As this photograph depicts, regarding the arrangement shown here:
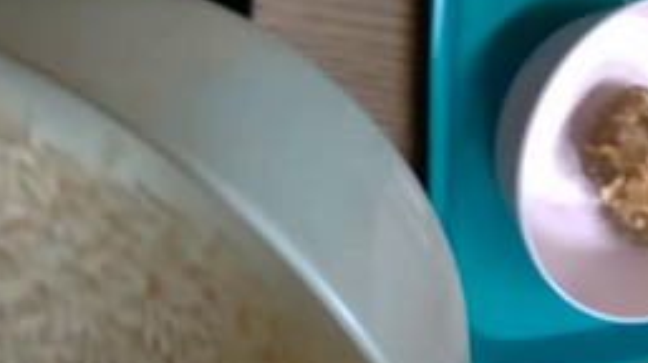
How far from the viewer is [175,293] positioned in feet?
0.383

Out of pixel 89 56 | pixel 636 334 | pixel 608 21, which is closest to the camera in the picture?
pixel 89 56

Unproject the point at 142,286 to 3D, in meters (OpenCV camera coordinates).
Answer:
(-0.024, 0.014, 0.117)

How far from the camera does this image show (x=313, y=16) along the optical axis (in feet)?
0.922

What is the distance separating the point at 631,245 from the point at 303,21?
15.2 cm

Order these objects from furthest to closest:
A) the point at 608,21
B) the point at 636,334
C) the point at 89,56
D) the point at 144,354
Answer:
the point at 636,334 → the point at 608,21 → the point at 144,354 → the point at 89,56

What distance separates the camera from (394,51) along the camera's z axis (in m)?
0.291

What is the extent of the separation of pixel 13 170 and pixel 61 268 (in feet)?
0.049

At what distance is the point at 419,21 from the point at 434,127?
1.49 inches

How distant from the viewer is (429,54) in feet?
0.921

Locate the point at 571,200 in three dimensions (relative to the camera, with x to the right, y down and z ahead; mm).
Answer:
(94, 7, 302)

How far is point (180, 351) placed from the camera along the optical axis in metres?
0.121

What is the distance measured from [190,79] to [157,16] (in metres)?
0.010

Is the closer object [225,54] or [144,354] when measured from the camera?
[225,54]

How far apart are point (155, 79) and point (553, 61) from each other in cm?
21.4

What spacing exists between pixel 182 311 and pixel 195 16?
4.8cm

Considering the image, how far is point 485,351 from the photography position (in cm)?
32.8

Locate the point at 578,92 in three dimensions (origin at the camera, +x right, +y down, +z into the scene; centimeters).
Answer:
(9.3, -3.3, 29.0)

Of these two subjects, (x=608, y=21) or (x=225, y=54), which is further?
(x=608, y=21)

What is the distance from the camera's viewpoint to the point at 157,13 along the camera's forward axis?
0.082m

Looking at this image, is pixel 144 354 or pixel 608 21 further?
pixel 608 21

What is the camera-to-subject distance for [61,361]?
0.122 meters

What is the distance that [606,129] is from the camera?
28.6 cm
